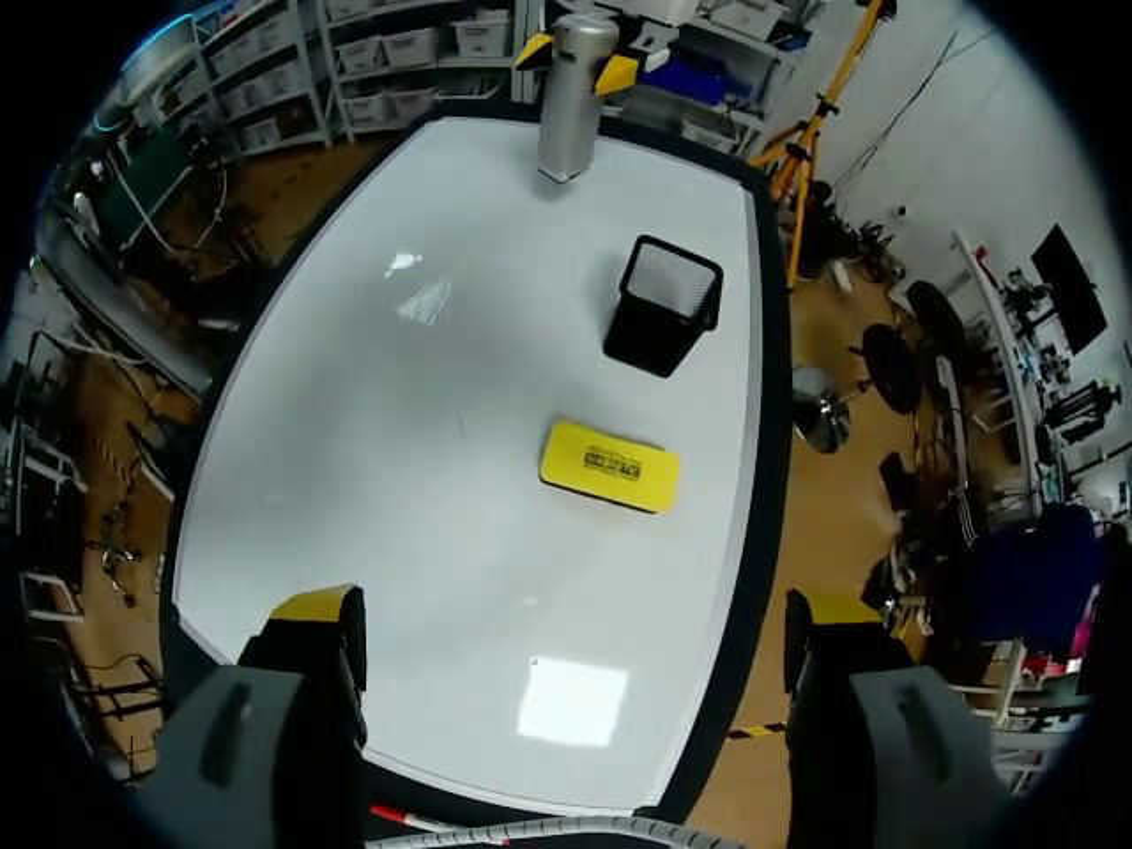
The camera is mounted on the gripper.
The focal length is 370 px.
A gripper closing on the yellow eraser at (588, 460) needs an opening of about 1.9 in.
